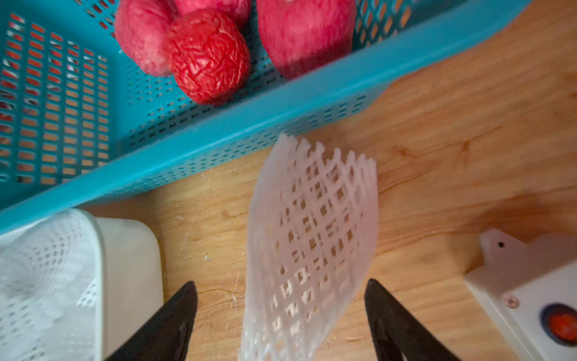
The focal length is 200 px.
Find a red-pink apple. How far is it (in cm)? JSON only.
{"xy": [305, 29], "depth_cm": 12.4}
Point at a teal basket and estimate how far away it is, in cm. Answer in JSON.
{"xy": [105, 133], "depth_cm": 24.0}
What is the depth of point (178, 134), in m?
0.090
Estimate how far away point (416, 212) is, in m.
0.149
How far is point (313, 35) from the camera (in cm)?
12.5
